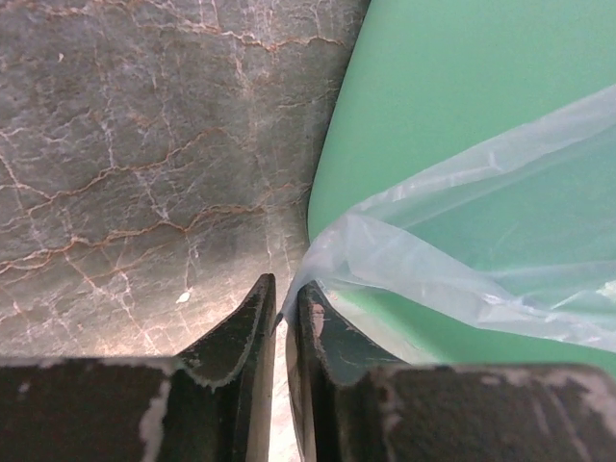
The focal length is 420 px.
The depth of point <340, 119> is 15.0cm.
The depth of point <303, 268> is 15.0cm.
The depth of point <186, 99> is 11.7cm.
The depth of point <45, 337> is 11.5cm.
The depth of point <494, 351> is 12.6cm.
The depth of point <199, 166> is 12.8cm.
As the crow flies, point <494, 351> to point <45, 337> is 13.1cm.
